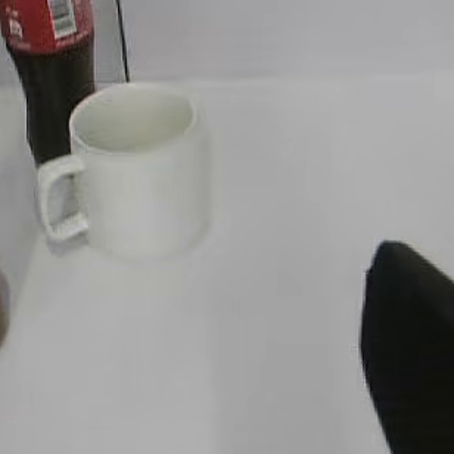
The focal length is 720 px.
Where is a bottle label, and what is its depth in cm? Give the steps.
Location: (50, 19)
Edges: (1, 20), (90, 8)
Size in pixels = √((90 − 1)² + (20 − 8)²) = 90 px
Actual size ≈ 5.7 cm
Depth = focal length × actual size / size in pixels = 720 × 5.7 / 90 = 45.6 cm
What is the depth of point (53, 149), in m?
0.506
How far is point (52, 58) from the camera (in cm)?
46.7
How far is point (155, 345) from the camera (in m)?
0.390
